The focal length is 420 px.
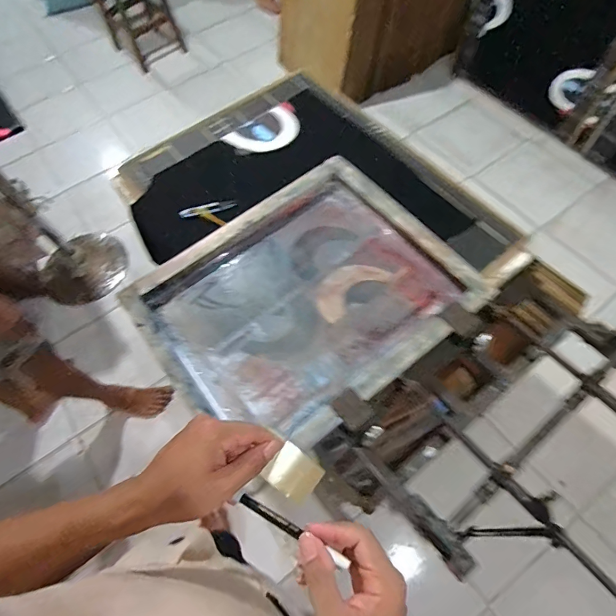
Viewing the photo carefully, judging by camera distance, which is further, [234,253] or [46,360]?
[46,360]

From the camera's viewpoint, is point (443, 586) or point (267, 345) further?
point (443, 586)

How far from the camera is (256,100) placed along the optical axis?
1.112m

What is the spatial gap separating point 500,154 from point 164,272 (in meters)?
1.910

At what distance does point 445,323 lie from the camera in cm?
76.6

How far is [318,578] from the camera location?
12.63 inches

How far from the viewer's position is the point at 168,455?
0.369 meters

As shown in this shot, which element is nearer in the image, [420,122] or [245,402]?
[245,402]

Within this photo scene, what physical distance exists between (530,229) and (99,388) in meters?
1.965

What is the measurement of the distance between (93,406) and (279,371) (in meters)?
1.055

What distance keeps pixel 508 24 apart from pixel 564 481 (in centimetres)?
212.5

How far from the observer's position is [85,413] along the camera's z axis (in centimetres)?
149.7

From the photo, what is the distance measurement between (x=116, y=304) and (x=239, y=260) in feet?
3.666

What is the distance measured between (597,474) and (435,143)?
1.614 m

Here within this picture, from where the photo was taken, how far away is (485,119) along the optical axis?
2204 millimetres

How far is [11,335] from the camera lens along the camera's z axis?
1.016 meters

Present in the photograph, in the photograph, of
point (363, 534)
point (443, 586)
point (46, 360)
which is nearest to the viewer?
point (363, 534)

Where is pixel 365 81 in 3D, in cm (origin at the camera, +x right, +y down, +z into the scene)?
(31.1, -123.2, 225.7)

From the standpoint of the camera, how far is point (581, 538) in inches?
50.90

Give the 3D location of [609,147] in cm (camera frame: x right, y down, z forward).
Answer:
(141.2, -75.2, 194.4)

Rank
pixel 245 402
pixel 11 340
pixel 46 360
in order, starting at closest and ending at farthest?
pixel 245 402
pixel 11 340
pixel 46 360

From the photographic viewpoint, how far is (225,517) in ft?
4.141

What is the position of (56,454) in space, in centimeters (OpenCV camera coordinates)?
(-89.8, 52.4, 148.2)
